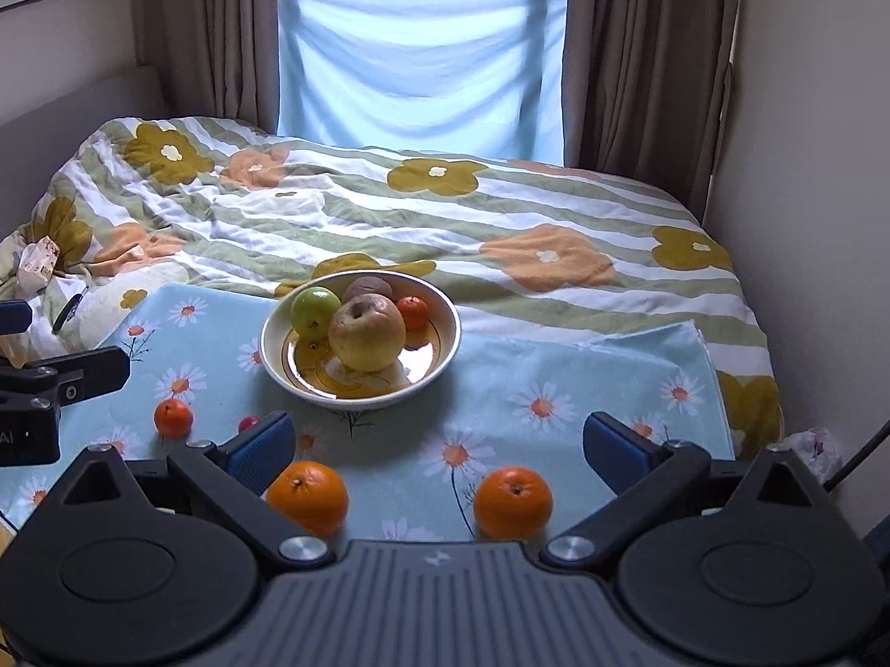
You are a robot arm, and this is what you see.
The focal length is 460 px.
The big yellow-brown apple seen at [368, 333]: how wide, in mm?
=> 69mm
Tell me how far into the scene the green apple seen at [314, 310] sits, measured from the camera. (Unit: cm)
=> 44.0cm
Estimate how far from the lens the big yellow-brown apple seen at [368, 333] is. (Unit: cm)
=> 39.5cm
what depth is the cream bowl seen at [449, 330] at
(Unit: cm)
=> 45.9cm
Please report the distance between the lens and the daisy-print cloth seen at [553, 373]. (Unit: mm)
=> 444mm
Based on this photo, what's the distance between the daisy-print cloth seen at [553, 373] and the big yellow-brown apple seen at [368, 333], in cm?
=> 18.9cm
